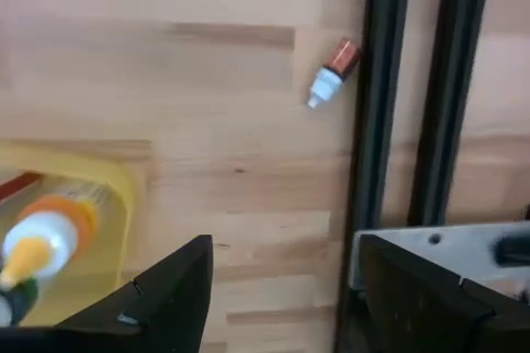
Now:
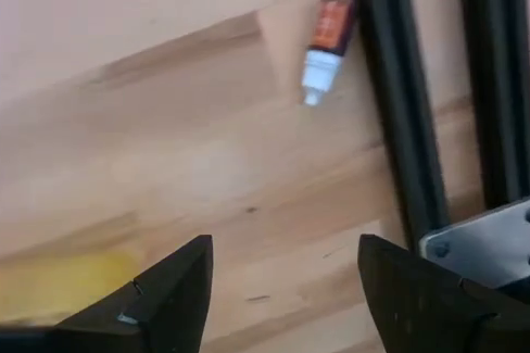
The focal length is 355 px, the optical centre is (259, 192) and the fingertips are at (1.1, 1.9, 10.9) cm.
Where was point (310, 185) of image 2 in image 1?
[289, 166]
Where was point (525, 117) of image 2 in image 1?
[447, 167]
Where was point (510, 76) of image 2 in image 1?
[446, 135]
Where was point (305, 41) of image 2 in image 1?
[322, 61]
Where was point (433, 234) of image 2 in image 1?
[366, 231]
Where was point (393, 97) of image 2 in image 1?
[368, 121]
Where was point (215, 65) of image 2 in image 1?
[253, 54]
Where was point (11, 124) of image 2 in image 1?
[81, 37]
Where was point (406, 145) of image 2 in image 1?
[366, 158]
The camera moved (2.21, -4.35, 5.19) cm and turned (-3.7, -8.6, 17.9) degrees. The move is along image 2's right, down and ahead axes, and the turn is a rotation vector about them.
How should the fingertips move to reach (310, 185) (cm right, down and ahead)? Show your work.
Match in image 1: (289, 166)
Lens distortion: small
Without the rotation = (289, 166) rotated by (3.7, 8.6, -17.9) degrees = (330, 126)
Parallax in y = 126 - 185 = -59 px
Pixels from centre = 126 - 192 = -66 px
Depth = (focal length × move down - pixels from centre × move ahead) / parallax = (355 × (-4.35) - (-66) × 5.19) / (-59) = (-1544.25 - (-342.54)) / (-59) = -1201.71 / (-59) = 20.4 cm
Right of the camera = (x - centre x) × depth / focal length = (310 - 259) × 20.4 / 355 = 2.9 cm
Down from the camera = (y - centre y) × depth / focal length = (185 - 192) × 20.4 / 355 = -0.4 cm
Offset = (right, down, depth) - fingertips = (2.9, -0.4, 20.4) - (1.1, 1.9, 10.9) = (1.8, -2.3, 9.5) cm
Would closing now pinch that exact spot? no
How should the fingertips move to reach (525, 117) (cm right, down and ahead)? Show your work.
Match in image 1: (447, 167)
Lens distortion: small
Without the rotation = (447, 167) rotated by (3.7, 8.6, -17.9) degrees = (501, 69)
Parallax in y = 69 - 117 = -48 px
Pixels from centre = 69 - 192 = -123 px
Depth = (focal length × move down - pixels from centre × move ahead) / parallax = (355 × (-4.35) - (-123) × 5.19) / (-48) = (-1544.25 - (-638.37)) / (-48) = -905.88 / (-48) = 18.9 cm
Right of the camera ≈ 14.4 cm
Down from the camera ≈ -4.0 cm
Offset = (right, down, depth) - fingertips = (14.4, -4.0, 18.9) - (1.1, 1.9, 10.9) = (13.3, -5.9, 8.0) cm
Would closing now pinch that exact spot? no
